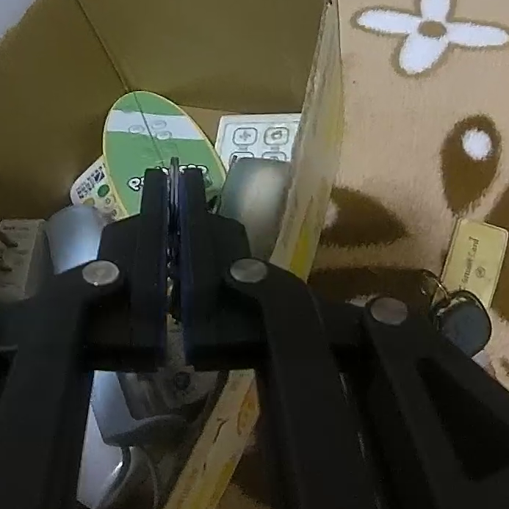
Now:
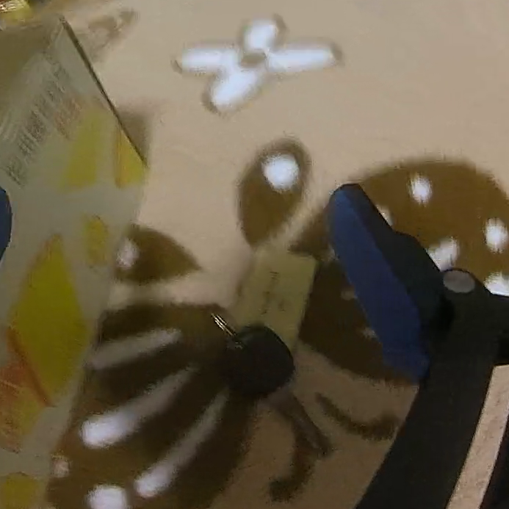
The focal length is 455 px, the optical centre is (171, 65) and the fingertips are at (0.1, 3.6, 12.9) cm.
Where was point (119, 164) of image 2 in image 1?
[337, 121]
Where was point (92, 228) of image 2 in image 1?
[322, 187]
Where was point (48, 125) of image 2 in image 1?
[327, 80]
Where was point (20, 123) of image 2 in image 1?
[321, 75]
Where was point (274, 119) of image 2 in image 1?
[462, 91]
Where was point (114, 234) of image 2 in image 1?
[328, 193]
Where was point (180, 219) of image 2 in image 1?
[382, 181]
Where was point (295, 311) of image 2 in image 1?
[490, 279]
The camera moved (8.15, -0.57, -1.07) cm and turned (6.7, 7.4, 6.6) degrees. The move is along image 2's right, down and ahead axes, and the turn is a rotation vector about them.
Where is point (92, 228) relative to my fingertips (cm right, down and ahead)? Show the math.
Same point in image 1: (322, 187)
Lens distortion: too large to triangulate
Depth by eye: about 18.8 cm
Right of the camera: about -3.4 cm
Down from the camera: about 7.2 cm
From the fingertips = (right, down, depth) - fingertips = (-3.4, 7.2, 18.8) - (0.1, 3.6, 12.9) = (-3.5, 3.6, 5.9) cm
Would closing now pinch that exact spot? no
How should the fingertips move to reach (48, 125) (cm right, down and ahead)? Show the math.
Same point in image 1: (327, 80)
Lens distortion: small
Without the rotation = (327, 80) rotated by (-6.7, -7.4, -6.6) degrees = (269, 118)
Shift in x = 269 - 48 = 221 px
Pixels from centre = 269 - 171 = 98 px
Depth = (focal length * move right - pixels from centre * move ahead) / shift = (455 * 8.15 - 98 * (-1.07)) / 221 = (3708.25 - (-104.86)) / 221 = 3813.11 / 221 = 17.3 cm
Right of the camera: about -4.8 cm
Down from the camera: about 2.4 cm
From the fingertips = (right, down, depth) - fingertips = (-4.8, 2.4, 17.3) - (0.1, 3.6, 12.9) = (-4.9, -1.2, 4.4) cm
Would closing now pinch that exact spot? no
